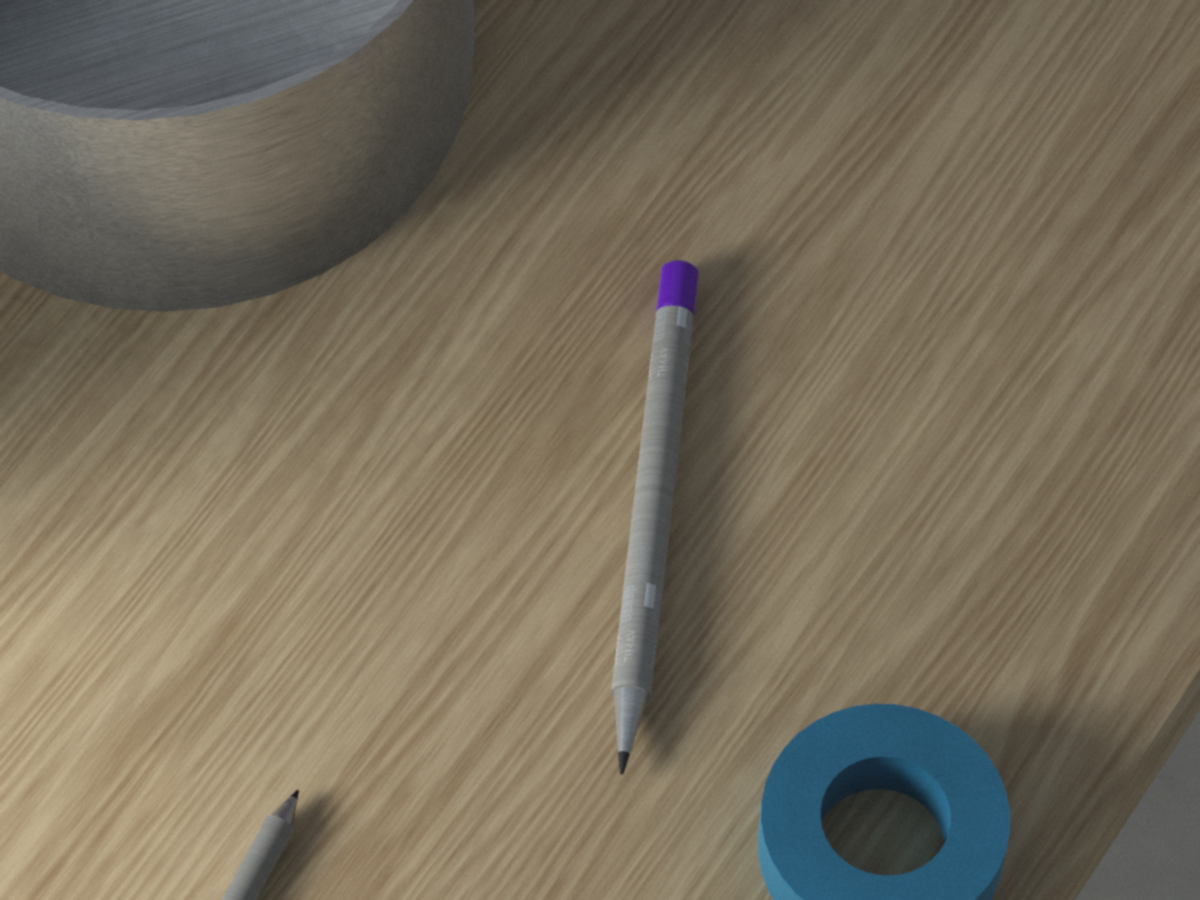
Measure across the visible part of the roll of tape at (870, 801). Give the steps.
Real size ≈ 6.0 cm
Edge pixels: (761, 801), (1007, 801)
Size in pixels = 1007 − 761 = 246 px
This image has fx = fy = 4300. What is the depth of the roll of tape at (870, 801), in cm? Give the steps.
Depth = focal length × real size ÷ size in pixels = 4300 × 6.0 ÷ 246 = 104.9 cm
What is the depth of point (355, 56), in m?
1.073
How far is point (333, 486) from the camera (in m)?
1.119
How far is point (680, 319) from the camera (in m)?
1.134
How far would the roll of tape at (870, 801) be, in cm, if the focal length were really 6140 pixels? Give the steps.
Depth = focal length × real size ÷ size in pixels = 6140 × 6.0 ÷ 246 = 149.8 cm
